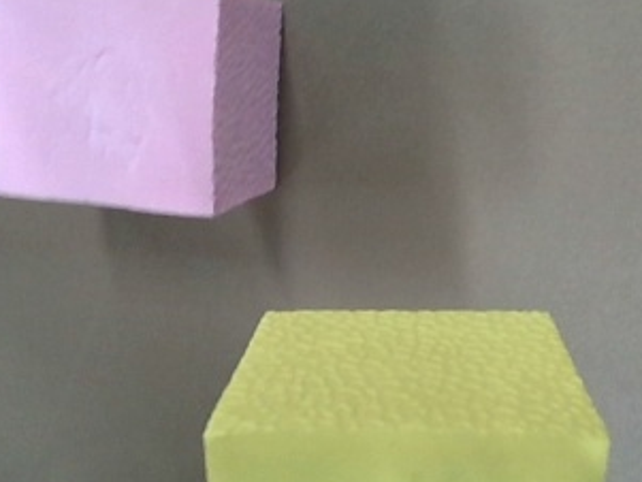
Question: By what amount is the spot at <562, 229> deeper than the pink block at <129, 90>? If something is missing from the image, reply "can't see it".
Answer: 4.0 centimeters, approximately.

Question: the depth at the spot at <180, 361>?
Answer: Roughly 30.6 centimeters from the viewpoint.

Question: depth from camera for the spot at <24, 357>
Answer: Its depth is about 31.9 centimeters.

